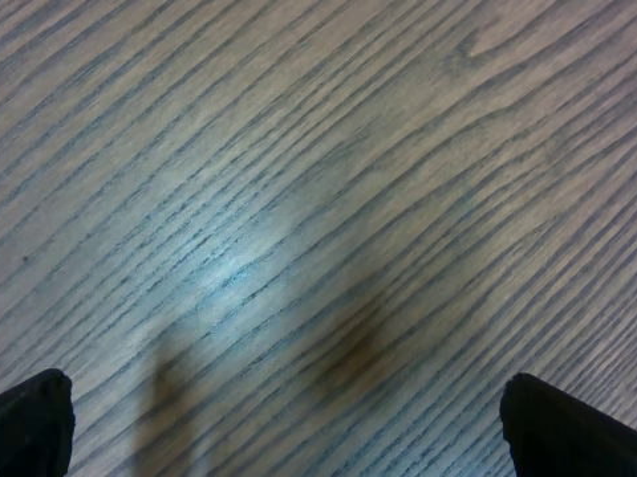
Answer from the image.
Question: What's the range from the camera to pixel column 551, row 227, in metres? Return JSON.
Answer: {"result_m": 0.159}

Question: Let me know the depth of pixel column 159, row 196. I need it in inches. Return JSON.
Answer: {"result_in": 6.0}

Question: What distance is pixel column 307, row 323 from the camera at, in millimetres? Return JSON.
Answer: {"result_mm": 149}

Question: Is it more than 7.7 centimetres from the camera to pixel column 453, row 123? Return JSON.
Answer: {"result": true}

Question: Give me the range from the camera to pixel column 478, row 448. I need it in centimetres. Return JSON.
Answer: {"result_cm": 14.7}

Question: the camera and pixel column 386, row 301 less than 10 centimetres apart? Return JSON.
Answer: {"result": false}

